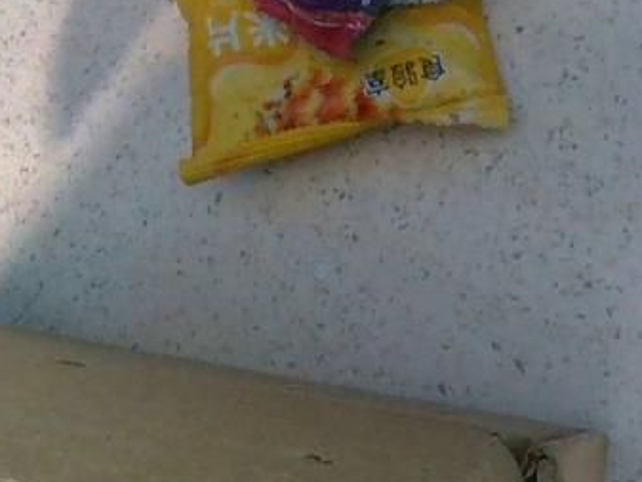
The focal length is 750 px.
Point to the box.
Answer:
(208, 458)

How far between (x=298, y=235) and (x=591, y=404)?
5.55 inches

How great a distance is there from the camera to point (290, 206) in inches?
12.95

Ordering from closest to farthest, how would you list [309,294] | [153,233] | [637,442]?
[637,442] → [309,294] → [153,233]

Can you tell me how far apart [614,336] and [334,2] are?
0.156 m

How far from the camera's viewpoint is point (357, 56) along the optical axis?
0.301 m

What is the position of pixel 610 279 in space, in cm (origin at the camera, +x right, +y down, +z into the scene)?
(10.4, 1.3, 25.6)

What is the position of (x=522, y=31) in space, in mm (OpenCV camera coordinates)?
(79, -82, 294)

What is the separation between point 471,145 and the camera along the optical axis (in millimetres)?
294

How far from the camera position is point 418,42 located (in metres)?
0.293

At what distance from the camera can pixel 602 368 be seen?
251 millimetres

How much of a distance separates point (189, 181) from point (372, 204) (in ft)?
0.249

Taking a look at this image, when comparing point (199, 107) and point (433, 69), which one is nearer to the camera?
point (433, 69)

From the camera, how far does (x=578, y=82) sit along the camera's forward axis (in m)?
0.278

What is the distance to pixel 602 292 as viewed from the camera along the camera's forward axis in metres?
0.257

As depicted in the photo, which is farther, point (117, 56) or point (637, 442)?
point (117, 56)

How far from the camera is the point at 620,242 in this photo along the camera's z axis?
0.846ft
